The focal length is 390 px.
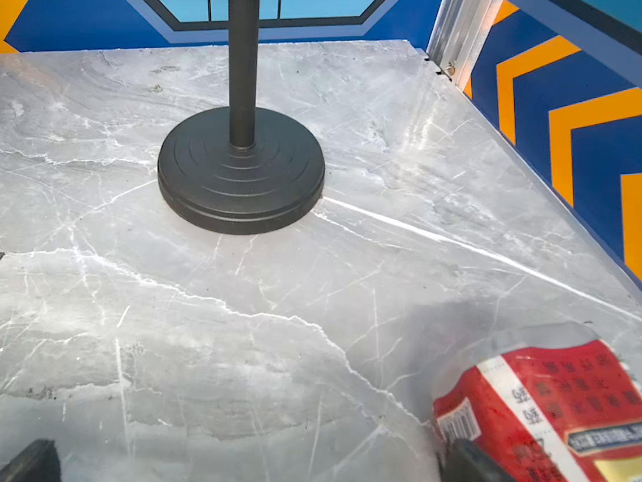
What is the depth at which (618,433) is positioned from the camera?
0.133 m

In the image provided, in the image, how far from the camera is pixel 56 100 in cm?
29.0

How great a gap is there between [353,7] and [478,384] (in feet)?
1.300

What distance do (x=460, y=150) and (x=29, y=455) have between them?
0.316 metres

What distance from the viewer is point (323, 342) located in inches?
7.79

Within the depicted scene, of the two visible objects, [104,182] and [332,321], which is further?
[104,182]

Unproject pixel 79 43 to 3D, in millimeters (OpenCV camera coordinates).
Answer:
(-245, -188, 357)

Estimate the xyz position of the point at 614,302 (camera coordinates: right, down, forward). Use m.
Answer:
(0.156, 0.031, 0.248)

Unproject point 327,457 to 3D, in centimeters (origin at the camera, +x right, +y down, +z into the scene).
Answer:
(0.1, 8.4, 16.6)

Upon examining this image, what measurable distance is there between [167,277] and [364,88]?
25.0 cm

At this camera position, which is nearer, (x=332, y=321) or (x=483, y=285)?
(x=332, y=321)

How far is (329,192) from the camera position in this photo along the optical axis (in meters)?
0.268

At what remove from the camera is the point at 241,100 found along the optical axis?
225 millimetres

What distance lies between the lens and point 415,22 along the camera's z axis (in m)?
0.459

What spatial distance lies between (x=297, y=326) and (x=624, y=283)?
19.3 centimetres

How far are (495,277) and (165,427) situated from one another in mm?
192

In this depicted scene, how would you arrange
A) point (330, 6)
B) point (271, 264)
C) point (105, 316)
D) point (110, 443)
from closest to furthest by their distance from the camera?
1. point (110, 443)
2. point (105, 316)
3. point (271, 264)
4. point (330, 6)

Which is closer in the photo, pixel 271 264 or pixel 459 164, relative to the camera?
pixel 271 264

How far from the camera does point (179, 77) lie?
13.28 inches

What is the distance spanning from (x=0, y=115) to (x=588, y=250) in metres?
0.423

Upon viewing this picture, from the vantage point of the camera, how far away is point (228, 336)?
19.0cm

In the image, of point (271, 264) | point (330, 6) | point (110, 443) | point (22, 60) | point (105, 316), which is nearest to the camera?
point (110, 443)

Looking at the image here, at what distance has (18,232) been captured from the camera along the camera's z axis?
20.4 cm
